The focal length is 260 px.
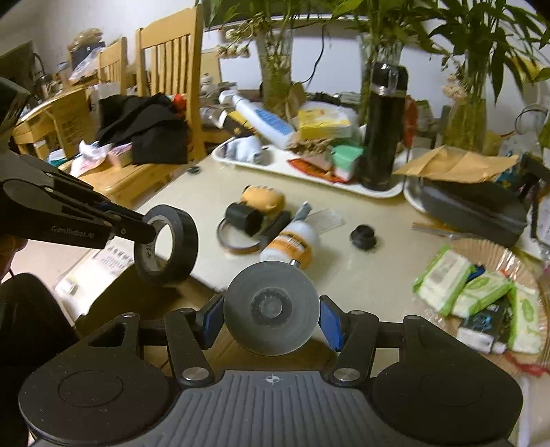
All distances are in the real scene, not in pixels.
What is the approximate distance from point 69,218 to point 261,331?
0.130 m

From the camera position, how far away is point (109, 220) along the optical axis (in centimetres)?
16.1

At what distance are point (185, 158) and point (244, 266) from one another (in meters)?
0.547

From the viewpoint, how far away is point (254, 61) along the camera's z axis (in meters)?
1.047

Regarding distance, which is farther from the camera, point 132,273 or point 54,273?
point 54,273

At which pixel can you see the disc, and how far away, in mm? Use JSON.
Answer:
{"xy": [271, 307], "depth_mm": 127}

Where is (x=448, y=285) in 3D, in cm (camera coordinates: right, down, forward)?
(21.1, 5.6, 25.3)

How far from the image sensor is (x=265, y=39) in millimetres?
467

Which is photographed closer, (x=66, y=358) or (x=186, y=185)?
(x=66, y=358)

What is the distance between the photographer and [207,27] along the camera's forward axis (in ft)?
3.008

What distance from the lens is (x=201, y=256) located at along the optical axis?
37.2 cm

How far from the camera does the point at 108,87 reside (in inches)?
33.07

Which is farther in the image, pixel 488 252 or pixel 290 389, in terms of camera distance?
pixel 488 252

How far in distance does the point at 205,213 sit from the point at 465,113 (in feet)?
1.894

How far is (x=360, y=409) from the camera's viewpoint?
0.044 m

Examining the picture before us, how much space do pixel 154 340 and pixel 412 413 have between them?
0.271ft

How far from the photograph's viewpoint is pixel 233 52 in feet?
1.148

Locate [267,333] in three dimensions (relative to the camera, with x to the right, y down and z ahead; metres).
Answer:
(-0.002, 0.047, 0.123)
